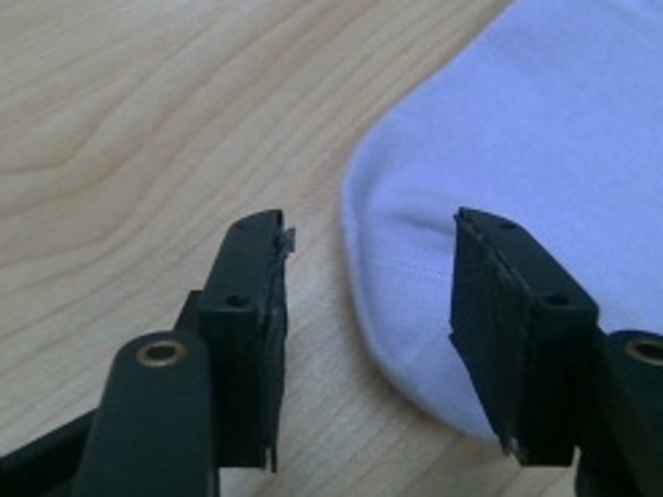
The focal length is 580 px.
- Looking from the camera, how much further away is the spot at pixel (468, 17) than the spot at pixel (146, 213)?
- 3.6cm
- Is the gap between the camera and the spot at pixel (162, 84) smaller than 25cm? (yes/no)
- Yes
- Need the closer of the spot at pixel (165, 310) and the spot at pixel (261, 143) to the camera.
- The spot at pixel (165, 310)
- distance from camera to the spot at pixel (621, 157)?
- 15.2cm
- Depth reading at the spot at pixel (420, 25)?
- 17.1cm
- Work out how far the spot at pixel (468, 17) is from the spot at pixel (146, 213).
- 11.1cm
